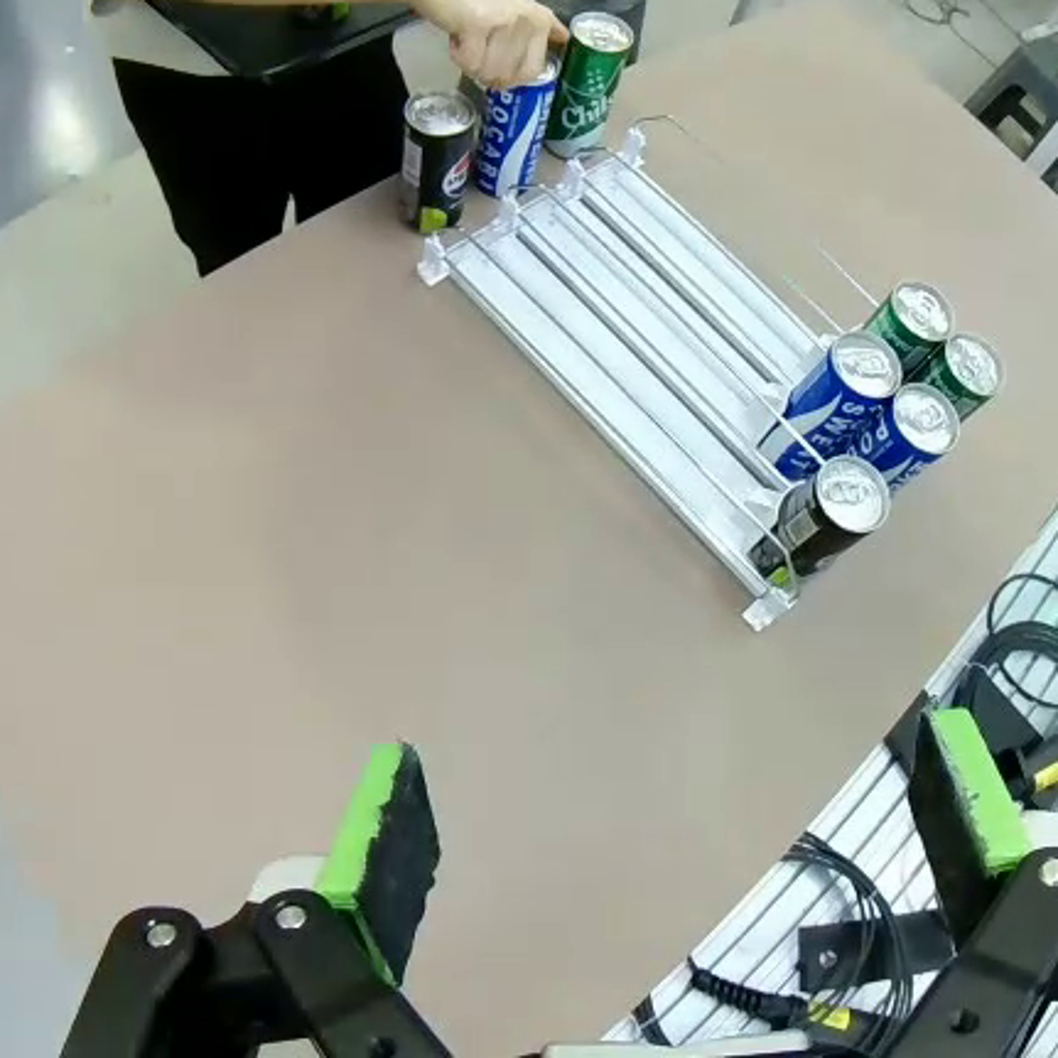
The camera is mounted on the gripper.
**Question:** Looking at this photo, what's the depth of the rack at 637,310? Reply in plain English.
**Answer:** Approximately 70.2cm.

**Question:** Looking at this photo, what's the depth of the black tray? Reply in plain English.
**Answer:** Approximately 58.6cm.

**Question:** Looking at this photo, what's the depth of the blue can at 855,381? Reply in plain English.
**Answer:** Approximately 55.1cm.

**Question:** How much is the distance from the rack at 637,310 to the black tray at 254,40? Reply in plain English.
**Answer:** I'd say 37.3cm.

**Question:** Across, is the blue can at 855,381 bigger than 2cm?
**Answer:** yes

